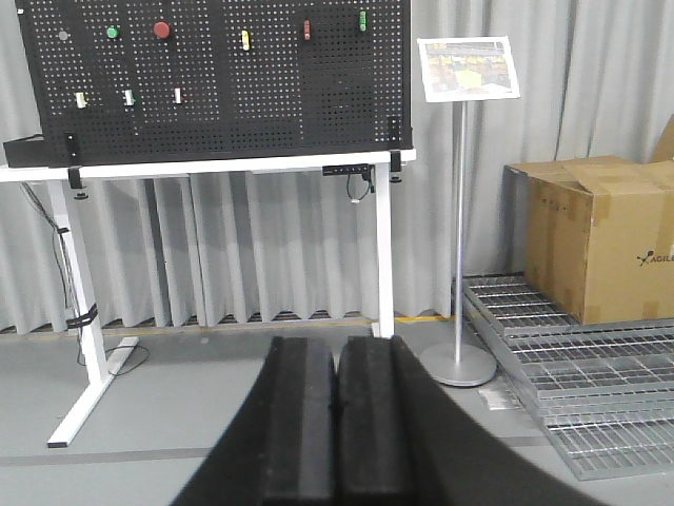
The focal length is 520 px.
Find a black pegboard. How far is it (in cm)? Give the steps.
Location: (331, 92)
Edge pixels: (33, 82), (409, 77)
Size in the image = √((409 - 33)² + (82 - 77)²) = 376 px
True size ≈ 98.5 cm
Distance = focal length · true size / size in the image = 520 · 98.5 / 376 = 136.2 cm
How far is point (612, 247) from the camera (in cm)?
168.5
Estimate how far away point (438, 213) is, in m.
2.202
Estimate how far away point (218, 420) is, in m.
1.689
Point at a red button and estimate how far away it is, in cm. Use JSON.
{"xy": [162, 28], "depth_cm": 133.2}
